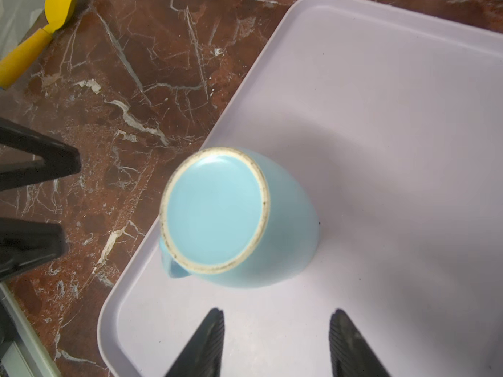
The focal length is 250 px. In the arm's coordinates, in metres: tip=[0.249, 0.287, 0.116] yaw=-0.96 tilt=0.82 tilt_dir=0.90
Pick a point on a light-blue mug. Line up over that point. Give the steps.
Light-blue mug: pixel (239, 220)
Spot straight below the gripper: (310, 290)
Gap right in the image ≈ -0.017 m
Gap up in the image ≈ 0.038 m
Image right, in the arm's axes = (cos(yaw), sin(yaw)) = (cos(-0.96), sin(-0.96)) = (0.574, -0.819)
Image up, in the arm's axes = (-sin(yaw), cos(yaw)) = (0.819, 0.574)
Move = gap right × image right + gap up × image up = -0.017 × (0.574, -0.819) + 0.038 × (0.819, 0.574) = (0.021, 0.036) m
Goal = tip + move = (0.249, 0.287) + (0.021, 0.036) = (0.270, 0.323) m
Length of the move = √(0.021² + 0.036²) = 0.042 m
Lined up already (within 0.02 m)? 0.042 ≥ 0.02, so no
